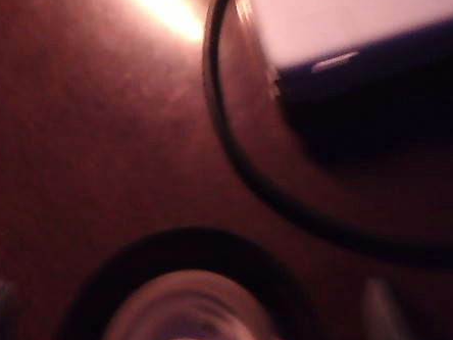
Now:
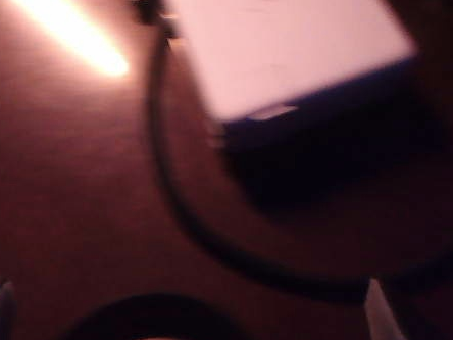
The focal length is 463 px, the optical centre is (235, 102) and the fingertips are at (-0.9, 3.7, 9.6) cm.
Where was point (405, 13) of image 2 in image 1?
out of view
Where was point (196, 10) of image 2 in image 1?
out of view
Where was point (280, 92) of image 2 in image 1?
[343, 39]
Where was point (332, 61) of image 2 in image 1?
[402, 8]
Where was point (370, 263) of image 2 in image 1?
[437, 226]
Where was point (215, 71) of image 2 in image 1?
[274, 16]
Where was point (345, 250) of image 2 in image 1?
[408, 210]
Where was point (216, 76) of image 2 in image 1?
[275, 20]
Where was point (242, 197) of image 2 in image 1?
[300, 148]
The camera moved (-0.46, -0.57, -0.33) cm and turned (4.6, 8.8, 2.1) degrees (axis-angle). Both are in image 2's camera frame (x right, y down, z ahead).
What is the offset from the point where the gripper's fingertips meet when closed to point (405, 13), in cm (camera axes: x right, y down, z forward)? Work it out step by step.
Match in image 1: out of view, so can't triangulate
Depth ≈ 21.5 cm
Right of the camera = (x - centre x) × depth / focal length = (405 - 235) × 21.5 / 463 = 7.9 cm
Down from the camera = (y - centre y) × depth / focal length = (13 - 102) × 21.5 / 463 = -4.1 cm
Offset = (right, down, depth) - fingertips = (7.9, -4.1, 21.5) - (-0.9, 3.7, 9.6) = (8.8, -7.8, 11.9) cm
Between the fingers? no
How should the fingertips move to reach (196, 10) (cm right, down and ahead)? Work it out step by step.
Match in image 1: out of view, so can't triangulate
Depth ≈ 17.9 cm
Right of the camera = (x - centre x) × depth / focal length = (196 - 235) × 17.9 / 463 = -1.5 cm
Down from the camera = (y - centre y) × depth / focal length = (10 - 102) × 17.9 / 463 = -3.6 cm
Offset = (right, down, depth) - fingertips = (-1.5, -3.6, 17.9) - (-0.9, 3.7, 9.6) = (-0.6, -7.3, 8.3) cm
Between the fingers? no
